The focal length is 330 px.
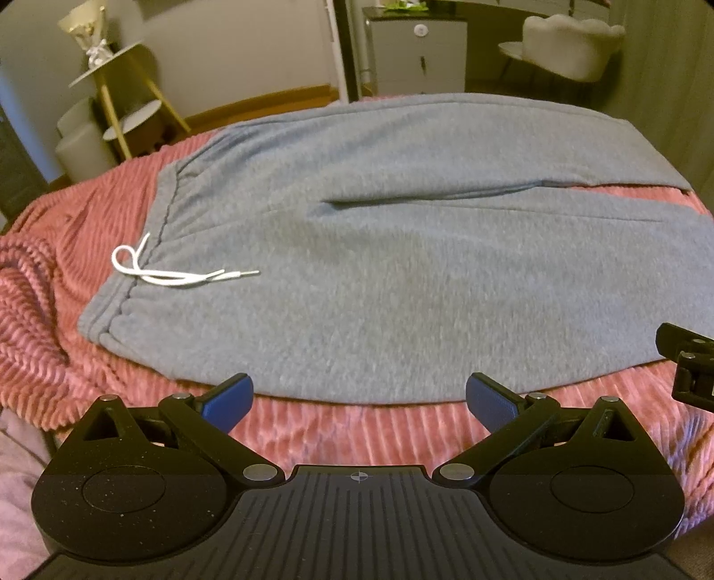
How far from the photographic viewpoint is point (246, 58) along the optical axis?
138.3cm

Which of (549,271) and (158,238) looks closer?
(549,271)

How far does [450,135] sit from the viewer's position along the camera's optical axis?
37.9 centimetres

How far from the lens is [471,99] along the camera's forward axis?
0.47m

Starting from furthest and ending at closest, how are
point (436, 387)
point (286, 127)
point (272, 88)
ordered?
1. point (272, 88)
2. point (286, 127)
3. point (436, 387)

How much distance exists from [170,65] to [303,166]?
1750mm

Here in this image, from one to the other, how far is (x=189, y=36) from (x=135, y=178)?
1.44 metres

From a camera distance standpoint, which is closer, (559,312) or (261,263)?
(559,312)

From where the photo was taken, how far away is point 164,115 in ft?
4.86

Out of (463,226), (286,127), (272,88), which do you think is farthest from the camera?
(272,88)

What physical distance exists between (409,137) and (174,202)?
334 mm

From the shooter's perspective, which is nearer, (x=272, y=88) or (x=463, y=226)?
(x=463, y=226)

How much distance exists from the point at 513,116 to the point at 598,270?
316 mm

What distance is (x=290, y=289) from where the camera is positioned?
31.9cm

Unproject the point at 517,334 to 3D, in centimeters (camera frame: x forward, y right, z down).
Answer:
(27.1, 14.3, 3.6)

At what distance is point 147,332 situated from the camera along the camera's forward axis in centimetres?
29.7

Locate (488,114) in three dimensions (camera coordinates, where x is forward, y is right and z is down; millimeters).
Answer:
(437, 205, -280)

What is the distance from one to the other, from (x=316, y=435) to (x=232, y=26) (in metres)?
1.88

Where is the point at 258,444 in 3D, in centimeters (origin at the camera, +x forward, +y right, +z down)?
(25.7, -8.5, 12.9)

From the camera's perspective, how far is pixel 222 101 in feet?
5.14

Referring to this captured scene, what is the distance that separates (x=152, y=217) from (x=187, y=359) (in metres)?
0.26

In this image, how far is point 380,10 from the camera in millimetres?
1069

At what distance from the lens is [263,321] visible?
0.30 meters
